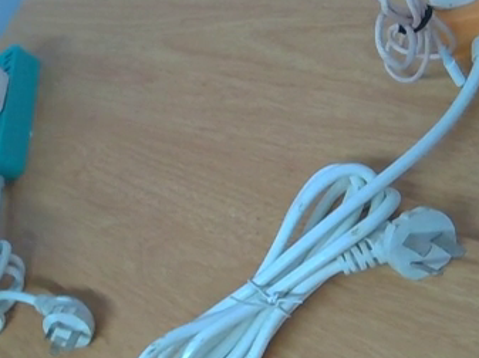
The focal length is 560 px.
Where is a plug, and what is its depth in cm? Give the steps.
Pixel: (420, 237)
Edge pixels: (391, 266), (451, 220)
Apparent size = sqrt((451 - 391)**2 + (266 - 220)**2) = 76 px
Physical size ~ 3.5 cm
Distance from the camera = focal length * physical size / apparent size = 560 * 3.5 / 76 = 25.8 cm
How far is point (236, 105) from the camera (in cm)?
40.4
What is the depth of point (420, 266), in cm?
26.2
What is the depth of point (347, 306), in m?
0.294
